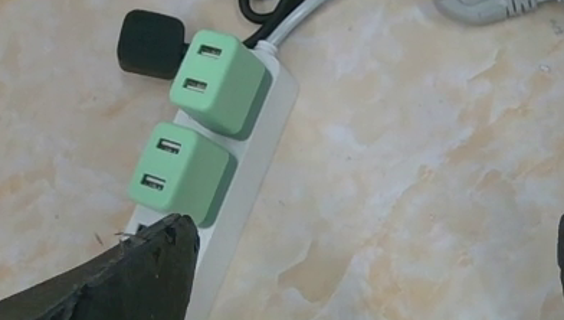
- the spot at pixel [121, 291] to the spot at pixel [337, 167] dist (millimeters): 243
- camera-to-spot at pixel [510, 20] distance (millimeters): 337
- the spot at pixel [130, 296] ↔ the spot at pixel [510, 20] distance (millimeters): 289
